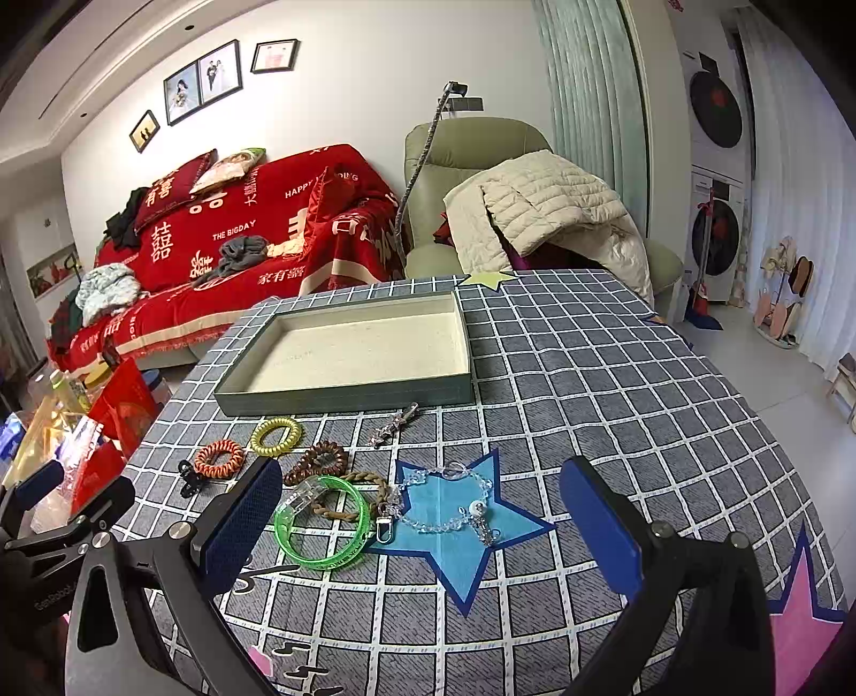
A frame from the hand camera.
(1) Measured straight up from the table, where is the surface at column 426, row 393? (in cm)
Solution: Roughly 1.7 centimeters.
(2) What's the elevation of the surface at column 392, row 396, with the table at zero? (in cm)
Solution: Roughly 1.7 centimeters.
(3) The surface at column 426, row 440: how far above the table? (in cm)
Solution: Roughly 0.0 centimeters.
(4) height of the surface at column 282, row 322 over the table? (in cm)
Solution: Roughly 1.8 centimeters.
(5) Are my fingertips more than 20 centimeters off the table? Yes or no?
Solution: No.
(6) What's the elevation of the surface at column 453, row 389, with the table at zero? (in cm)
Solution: Roughly 1.8 centimeters.
